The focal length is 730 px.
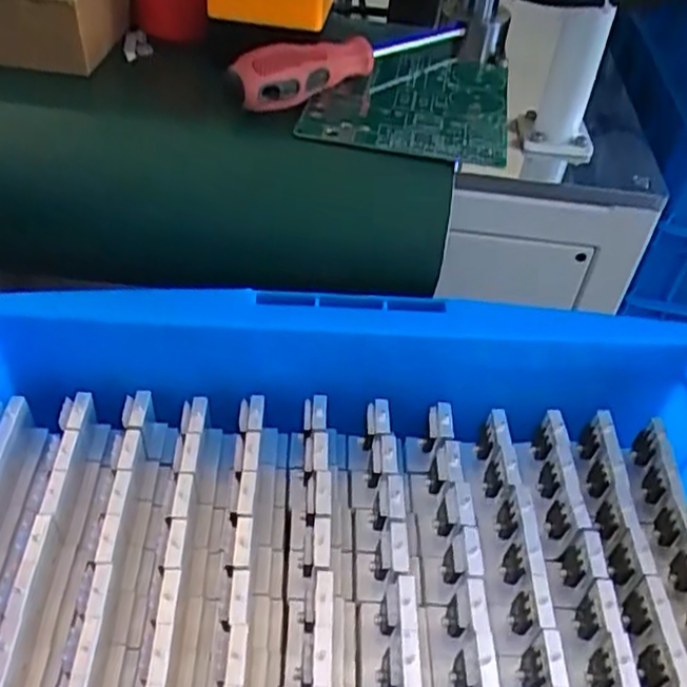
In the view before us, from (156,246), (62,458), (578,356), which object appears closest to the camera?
(62,458)

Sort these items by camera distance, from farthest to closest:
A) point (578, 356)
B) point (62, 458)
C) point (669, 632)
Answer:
point (578, 356)
point (62, 458)
point (669, 632)

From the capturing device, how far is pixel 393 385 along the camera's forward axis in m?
0.413

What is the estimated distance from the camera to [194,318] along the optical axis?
0.393m

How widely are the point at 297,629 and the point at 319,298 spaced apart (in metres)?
0.176

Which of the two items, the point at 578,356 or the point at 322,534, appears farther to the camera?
the point at 578,356

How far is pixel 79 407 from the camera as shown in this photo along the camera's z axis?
0.404 m

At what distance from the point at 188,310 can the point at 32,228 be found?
15.8cm

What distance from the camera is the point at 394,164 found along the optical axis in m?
0.433

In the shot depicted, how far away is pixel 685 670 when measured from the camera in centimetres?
31.4

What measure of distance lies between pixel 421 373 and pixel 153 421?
157 millimetres

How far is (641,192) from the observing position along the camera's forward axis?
0.629m

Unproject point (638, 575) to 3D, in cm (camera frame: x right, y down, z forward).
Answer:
(14.3, 11.3, 35.5)

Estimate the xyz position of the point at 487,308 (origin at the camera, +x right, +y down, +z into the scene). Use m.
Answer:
(0.084, -0.021, 0.424)

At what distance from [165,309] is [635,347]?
10.28 inches

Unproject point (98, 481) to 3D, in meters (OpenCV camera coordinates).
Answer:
(-0.135, 0.076, 0.402)

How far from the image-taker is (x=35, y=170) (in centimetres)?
45.7

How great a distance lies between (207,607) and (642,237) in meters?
0.502

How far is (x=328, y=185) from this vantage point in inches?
17.56

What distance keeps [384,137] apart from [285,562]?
0.253 metres

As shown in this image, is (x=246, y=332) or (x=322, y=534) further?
(x=246, y=332)

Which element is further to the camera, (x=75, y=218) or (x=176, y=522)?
(x=75, y=218)

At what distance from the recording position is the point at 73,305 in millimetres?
387
